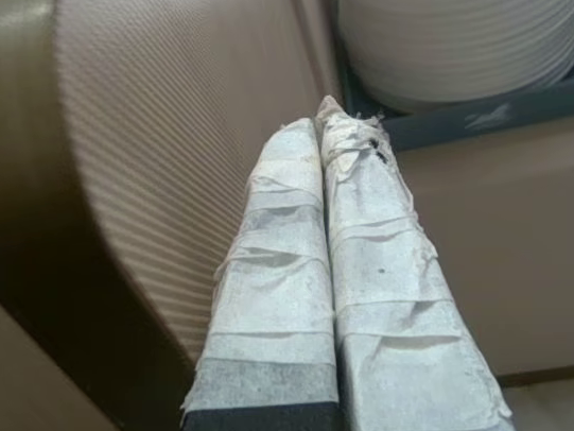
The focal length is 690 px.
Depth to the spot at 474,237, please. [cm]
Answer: ~70.6 cm
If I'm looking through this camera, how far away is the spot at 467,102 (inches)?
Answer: ~26.4 in
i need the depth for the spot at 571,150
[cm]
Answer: ~64.4 cm
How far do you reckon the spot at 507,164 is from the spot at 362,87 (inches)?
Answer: ~6.8 in
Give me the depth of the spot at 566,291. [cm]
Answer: ~77.8 cm
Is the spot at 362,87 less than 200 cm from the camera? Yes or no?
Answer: yes
